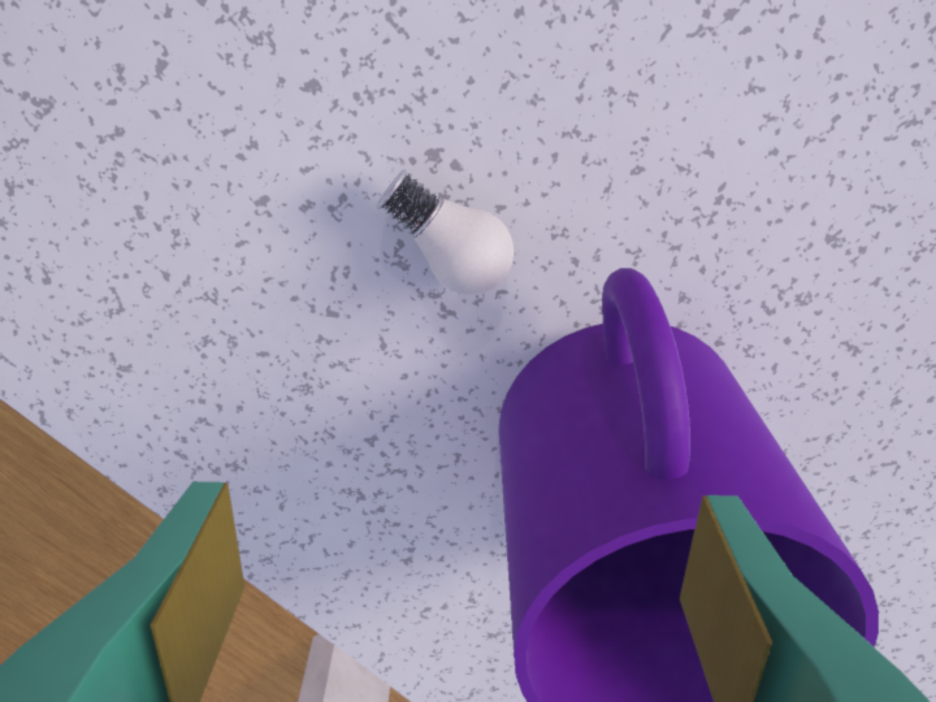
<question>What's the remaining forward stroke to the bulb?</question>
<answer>approximately 97 mm</answer>
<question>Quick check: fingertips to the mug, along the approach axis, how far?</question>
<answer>approximately 36 mm</answer>
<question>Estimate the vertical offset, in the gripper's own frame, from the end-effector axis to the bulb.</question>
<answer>22 mm up</answer>
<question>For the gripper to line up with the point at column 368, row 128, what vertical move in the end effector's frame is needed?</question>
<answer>48 mm up</answer>
